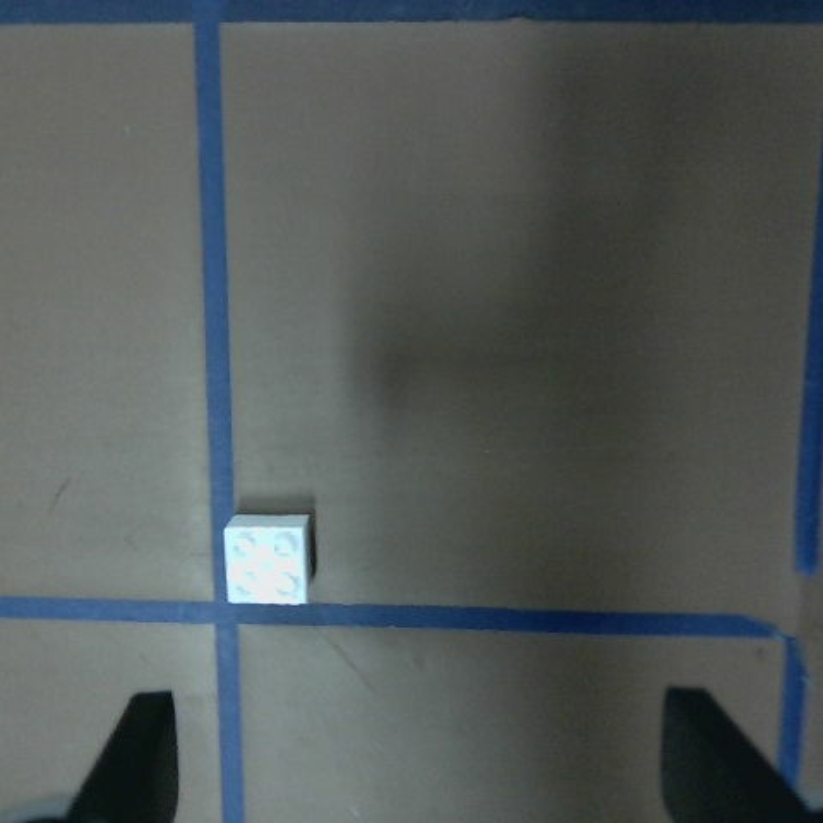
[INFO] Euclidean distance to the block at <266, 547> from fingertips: 0.172 m.
